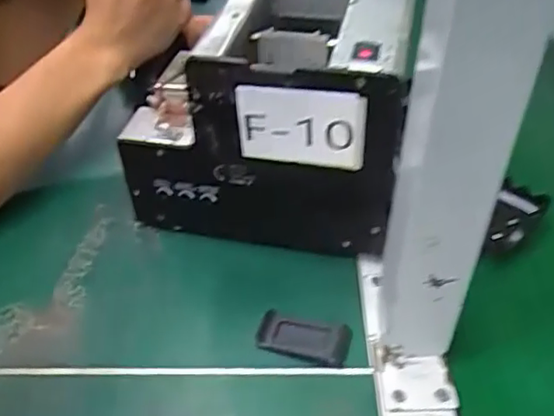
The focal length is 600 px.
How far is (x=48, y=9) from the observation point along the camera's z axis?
2.556 feet

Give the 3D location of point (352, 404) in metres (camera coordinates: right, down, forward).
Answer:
(0.043, 0.112, 0.343)

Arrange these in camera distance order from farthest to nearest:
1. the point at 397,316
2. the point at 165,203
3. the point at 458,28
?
the point at 165,203, the point at 397,316, the point at 458,28

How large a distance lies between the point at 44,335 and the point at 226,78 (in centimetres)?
19.8

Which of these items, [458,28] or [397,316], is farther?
[397,316]

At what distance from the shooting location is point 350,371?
35.8 centimetres

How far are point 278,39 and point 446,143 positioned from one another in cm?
17.4

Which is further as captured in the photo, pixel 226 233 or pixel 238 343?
pixel 226 233

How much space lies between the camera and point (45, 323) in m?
0.391

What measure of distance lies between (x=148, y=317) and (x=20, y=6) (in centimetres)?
59.1

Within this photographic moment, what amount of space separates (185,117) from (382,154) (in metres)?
0.139

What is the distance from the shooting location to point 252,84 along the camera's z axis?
34.6cm

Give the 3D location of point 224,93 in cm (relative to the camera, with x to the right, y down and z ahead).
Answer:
(-3.0, -6.7, 35.0)

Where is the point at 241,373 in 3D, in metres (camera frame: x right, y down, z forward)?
(-0.021, 0.099, 0.359)

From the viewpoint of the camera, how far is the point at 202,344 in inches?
14.54

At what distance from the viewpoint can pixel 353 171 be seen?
37.3cm

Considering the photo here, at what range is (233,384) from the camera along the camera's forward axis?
355mm

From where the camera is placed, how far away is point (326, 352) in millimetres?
364

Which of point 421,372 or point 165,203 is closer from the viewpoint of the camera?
point 421,372

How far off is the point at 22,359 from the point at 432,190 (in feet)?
0.870

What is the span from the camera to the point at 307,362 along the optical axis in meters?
0.362

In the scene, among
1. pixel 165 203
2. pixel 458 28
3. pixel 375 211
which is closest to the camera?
pixel 458 28

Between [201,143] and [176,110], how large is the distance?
0.049 m
